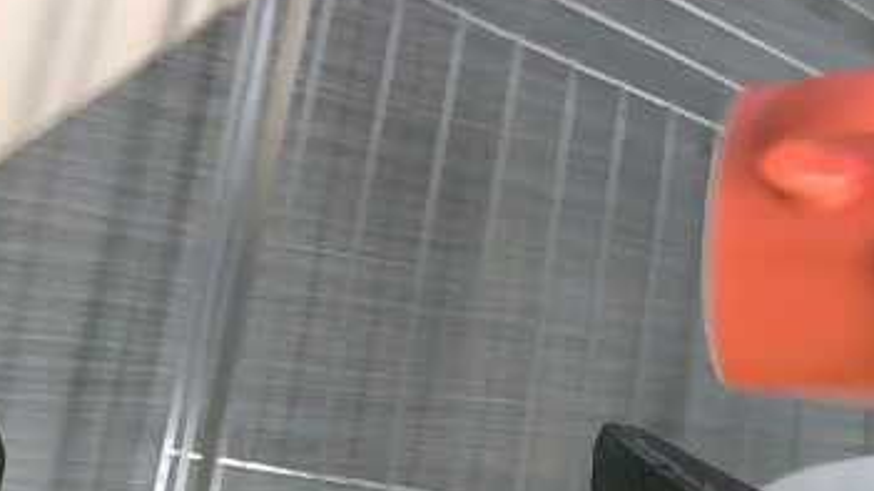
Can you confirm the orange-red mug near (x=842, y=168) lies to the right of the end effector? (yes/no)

Yes.

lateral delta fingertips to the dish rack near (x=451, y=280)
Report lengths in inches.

2.2 inches right.

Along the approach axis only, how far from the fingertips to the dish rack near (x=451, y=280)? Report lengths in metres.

0.197 metres.

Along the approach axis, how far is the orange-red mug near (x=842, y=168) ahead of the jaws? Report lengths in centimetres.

7.5 centimetres.

